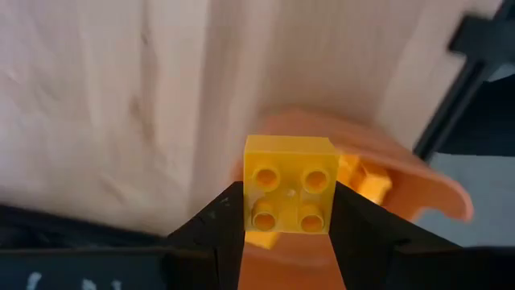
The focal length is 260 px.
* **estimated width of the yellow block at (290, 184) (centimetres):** 3.1
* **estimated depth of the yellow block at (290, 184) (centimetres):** 8.9
